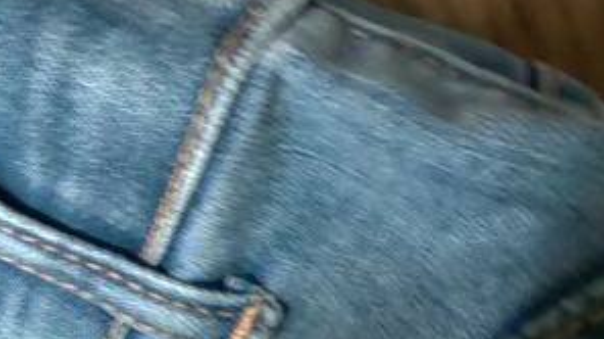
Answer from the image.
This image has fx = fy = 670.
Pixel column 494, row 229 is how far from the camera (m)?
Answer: 0.094 m
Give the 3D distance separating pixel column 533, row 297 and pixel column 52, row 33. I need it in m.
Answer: 0.080 m
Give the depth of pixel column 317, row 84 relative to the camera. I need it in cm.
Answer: 9.6 cm
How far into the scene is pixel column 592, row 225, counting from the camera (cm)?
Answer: 9.2 cm
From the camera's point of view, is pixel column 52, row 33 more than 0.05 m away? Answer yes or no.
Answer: yes
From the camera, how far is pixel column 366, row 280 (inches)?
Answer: 3.9 in
